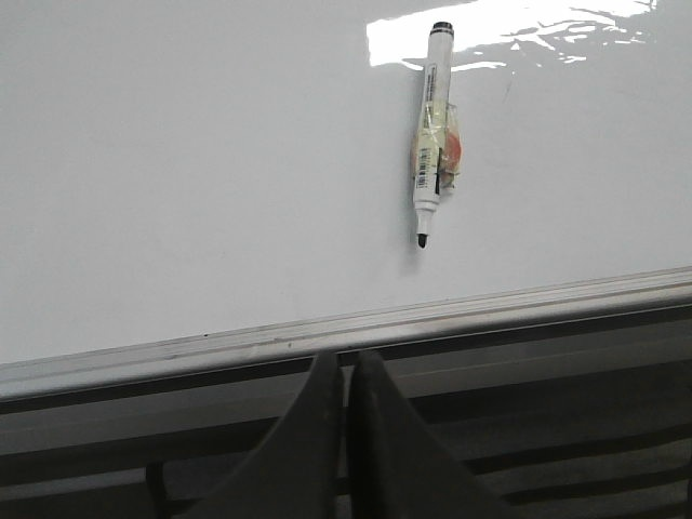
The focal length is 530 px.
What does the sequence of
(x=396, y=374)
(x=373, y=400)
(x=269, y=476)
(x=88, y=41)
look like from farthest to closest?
(x=88, y=41)
(x=396, y=374)
(x=373, y=400)
(x=269, y=476)

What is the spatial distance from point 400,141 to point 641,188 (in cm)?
14.7

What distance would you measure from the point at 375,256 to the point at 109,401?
17.7 cm

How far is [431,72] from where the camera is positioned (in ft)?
1.073

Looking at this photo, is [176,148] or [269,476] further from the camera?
[176,148]

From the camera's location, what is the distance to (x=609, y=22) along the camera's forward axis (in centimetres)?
34.8

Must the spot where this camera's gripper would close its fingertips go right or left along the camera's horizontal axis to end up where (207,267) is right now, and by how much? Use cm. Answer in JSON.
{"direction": "left", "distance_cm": 8.2}

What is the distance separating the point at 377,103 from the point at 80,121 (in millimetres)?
190

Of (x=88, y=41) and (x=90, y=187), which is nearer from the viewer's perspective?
(x=90, y=187)

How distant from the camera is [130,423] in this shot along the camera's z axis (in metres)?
0.335

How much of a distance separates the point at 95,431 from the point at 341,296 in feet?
0.588

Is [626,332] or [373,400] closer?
[373,400]

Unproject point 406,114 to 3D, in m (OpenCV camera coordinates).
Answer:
(0.038, -0.078, 0.337)

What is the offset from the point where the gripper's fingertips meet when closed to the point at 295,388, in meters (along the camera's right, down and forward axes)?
(-0.030, 0.058, 0.205)

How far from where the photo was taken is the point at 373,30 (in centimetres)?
35.2

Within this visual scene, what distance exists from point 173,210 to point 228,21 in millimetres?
133

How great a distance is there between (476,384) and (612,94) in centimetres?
20.3

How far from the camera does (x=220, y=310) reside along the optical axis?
31.0cm

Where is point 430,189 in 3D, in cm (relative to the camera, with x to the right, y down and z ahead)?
(4.9, -2.8, 30.7)

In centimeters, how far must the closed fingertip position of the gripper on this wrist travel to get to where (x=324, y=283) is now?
19.7

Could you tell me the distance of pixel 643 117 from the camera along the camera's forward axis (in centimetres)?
33.3

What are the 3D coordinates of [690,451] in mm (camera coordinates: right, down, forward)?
(251, 156, 393)

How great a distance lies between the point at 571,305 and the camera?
0.305 metres

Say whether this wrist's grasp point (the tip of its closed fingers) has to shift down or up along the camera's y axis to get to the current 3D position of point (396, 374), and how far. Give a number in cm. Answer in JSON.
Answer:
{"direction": "down", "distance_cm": 5.1}

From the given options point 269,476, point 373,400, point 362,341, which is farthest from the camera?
point 362,341

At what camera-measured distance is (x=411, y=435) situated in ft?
0.265

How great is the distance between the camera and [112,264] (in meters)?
0.320
